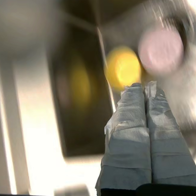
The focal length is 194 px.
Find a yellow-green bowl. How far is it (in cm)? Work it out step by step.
Location: (123, 68)
Endpoints: (105, 75), (138, 60)
Size in pixels = √((138 − 105)² + (75 − 60)²) = 36 px
Actual size ≈ 11.5 cm
Depth = focal length × actual size / size in pixels = 194 × 11.5 / 36 = 62.0 cm
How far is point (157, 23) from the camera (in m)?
0.545
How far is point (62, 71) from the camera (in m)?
0.529
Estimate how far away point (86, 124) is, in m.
0.549
